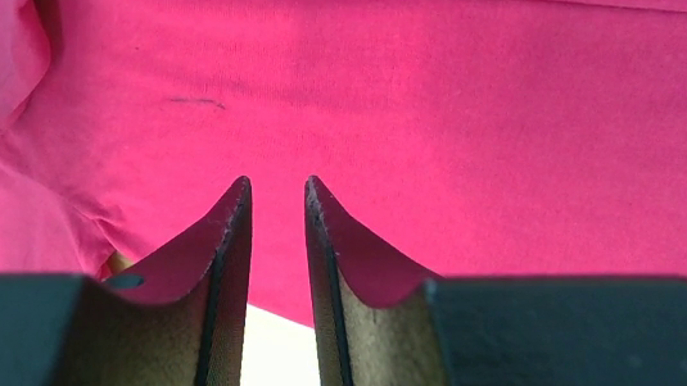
The horizontal offset in the image from the tool tip to the red cloth located at (432, 14) is 0.06 m right.
Moving straight along its axis, the tool tip reaches the level of the red cloth located at (432, 14) after 0.08 m.
